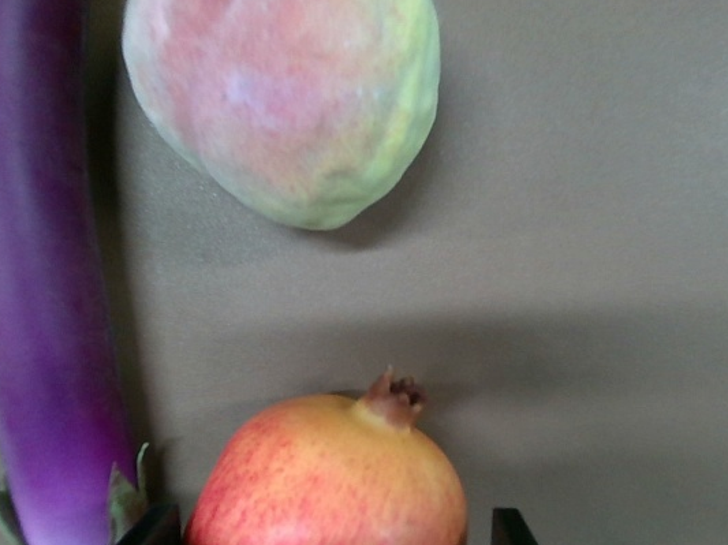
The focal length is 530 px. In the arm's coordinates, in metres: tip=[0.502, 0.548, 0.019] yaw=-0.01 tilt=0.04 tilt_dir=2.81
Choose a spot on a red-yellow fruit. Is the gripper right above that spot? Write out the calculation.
Red-yellow fruit: pixel (325, 522)
Where the gripper would land: (341, 518)
Error right in the picture ≈ 0.000 m
Error up in the picture ≈ 0.018 m
Picture right, in the arm's axes = (cos(yaw), sin(yaw)) = (cos(-0.01), sin(-0.01)) = (1.000, -0.010)
Picture up, in the arm's axes = (-sin(yaw), cos(yaw)) = (0.010, 1.000)
Move = error right × picture right + error up × picture up = 0.000 × (1.000, -0.010) + 0.018 × (0.010, 1.000) = (0.000, 0.018) m
New position = tip + move = (0.502, 0.548) + (0.000, 0.018) = (0.502, 0.566) m
Distance to move = √(0.000² + 0.018²) = 0.018 m
Lined up (within 0.02 m)? 0.018 < 0.02, so yes
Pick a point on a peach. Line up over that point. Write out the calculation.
Peach: pixel (284, 99)
Where the gripper would land: (341, 518)
Error right in the picture ≈ -0.007 m
Error up in the picture ≈ 0.113 m
Picture right, in the arm's axes = (cos(yaw), sin(yaw)) = (cos(-0.01), sin(-0.01)) = (1.000, -0.010)
Picture up, in the arm's axes = (-sin(yaw), cos(yaw)) = (0.010, 1.000)
Move = error right × picture right + error up × picture up = -0.007 × (1.000, -0.010) + 0.113 × (0.010, 1.000) = (-0.006, 0.113) m
New position = tip + move = (0.502, 0.548) + (-0.006, 0.113) = (0.496, 0.661) m
Distance to move = √((-0.006)² + 0.113²) = 0.113 m
Lined up already (within 0.02 m)? 0.113 ≥ 0.02, so no
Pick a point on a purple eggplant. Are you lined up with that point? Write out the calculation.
Purple eggplant: pixel (26, 297)
Where the gripper would land: (341, 518)
Error right in the picture ≈ -0.084 m
Error up in the picture ≈ 0.070 m
Picture right, in the arm's axes = (cos(yaw), sin(yaw)) = (cos(-0.01), sin(-0.01)) = (1.000, -0.010)
Picture up, in the arm's axes = (-sin(yaw), cos(yaw)) = (0.010, 1.000)
Move = error right × picture right + error up × picture up = -0.084 × (1.000, -0.010) + 0.070 × (0.010, 1.000) = (-0.083, 0.071) m
New position = tip + move = (0.502, 0.548) + (-0.083, 0.071) = (0.419, 0.619) m
Distance to move = √((-0.083)² + 0.071²) = 0.109 m
Lined up (within 0.02 m)? 0.109 ≥ 0.02, so no
